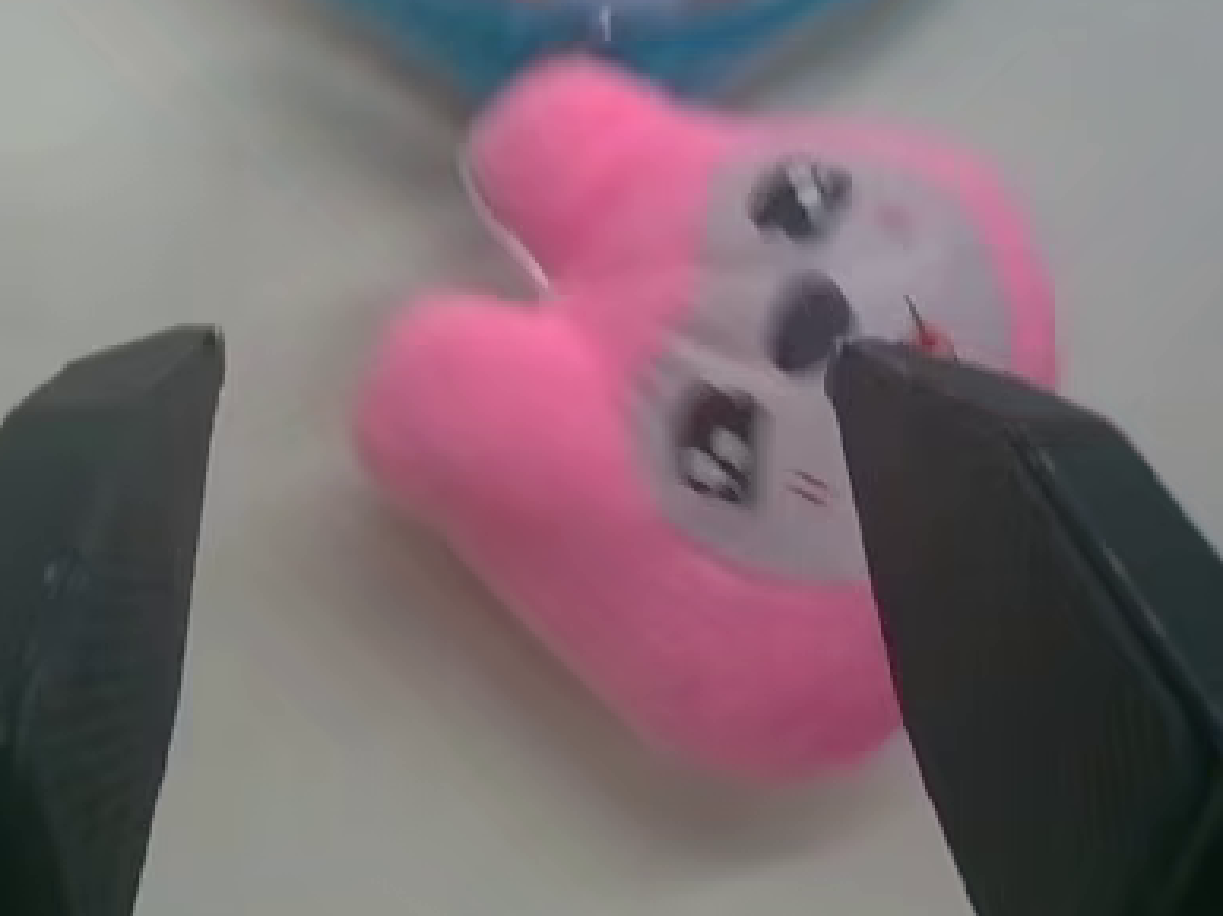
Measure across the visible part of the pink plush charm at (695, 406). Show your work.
Physical size ≈ 8.7 cm
Opposite edges: (580, 673), (820, 120)
Size in pixels = √((820 - 580)² + (673 - 120)²) = 603 px
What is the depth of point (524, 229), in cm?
19.4
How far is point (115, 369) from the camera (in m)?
0.086
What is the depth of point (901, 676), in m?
0.084
